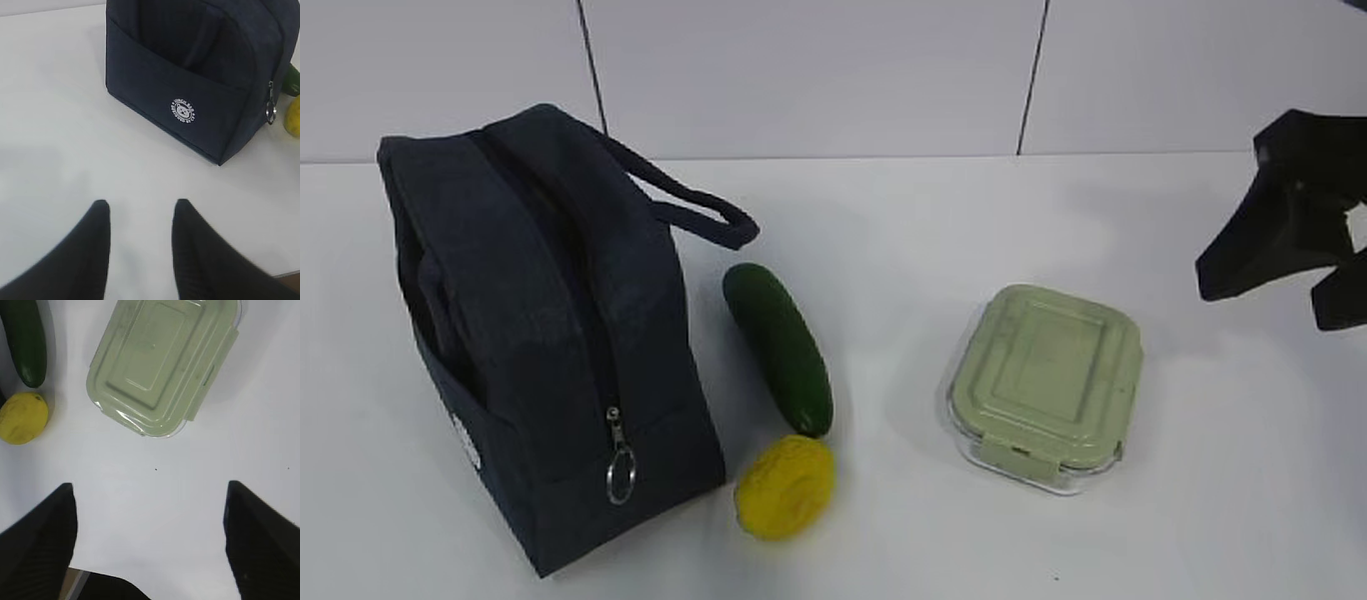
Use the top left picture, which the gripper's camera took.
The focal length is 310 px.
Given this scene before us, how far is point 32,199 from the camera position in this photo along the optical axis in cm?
37.6

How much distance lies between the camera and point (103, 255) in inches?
3.98

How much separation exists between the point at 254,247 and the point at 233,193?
0.066m

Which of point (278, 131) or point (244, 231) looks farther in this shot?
point (278, 131)

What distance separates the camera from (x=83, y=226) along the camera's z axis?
0.095 metres

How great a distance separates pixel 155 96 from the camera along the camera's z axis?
396 mm

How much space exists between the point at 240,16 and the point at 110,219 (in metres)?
0.249

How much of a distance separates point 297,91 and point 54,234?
37.8 cm

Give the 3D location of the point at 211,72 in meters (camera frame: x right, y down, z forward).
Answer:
(0.063, -0.079, 0.323)

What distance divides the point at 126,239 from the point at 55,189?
4.28 inches

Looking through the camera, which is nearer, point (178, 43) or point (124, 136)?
point (178, 43)

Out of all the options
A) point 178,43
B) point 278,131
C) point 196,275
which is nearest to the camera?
point 196,275

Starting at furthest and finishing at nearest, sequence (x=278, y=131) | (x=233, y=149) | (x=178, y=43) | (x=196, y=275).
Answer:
(x=278, y=131) > (x=233, y=149) > (x=178, y=43) > (x=196, y=275)

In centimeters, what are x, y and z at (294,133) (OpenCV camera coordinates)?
(19.1, -2.2, 42.8)

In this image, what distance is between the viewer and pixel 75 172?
40.0 centimetres

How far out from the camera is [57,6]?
60.3 centimetres

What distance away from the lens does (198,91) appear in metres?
0.341

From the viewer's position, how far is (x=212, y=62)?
1.037 feet

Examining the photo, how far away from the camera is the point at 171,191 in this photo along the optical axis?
38.8 centimetres

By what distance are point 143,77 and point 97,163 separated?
4.97 inches

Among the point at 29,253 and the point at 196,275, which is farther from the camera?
the point at 29,253

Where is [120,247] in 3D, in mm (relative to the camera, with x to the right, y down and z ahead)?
(-32, 107, 349)

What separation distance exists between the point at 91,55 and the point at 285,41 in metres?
0.323
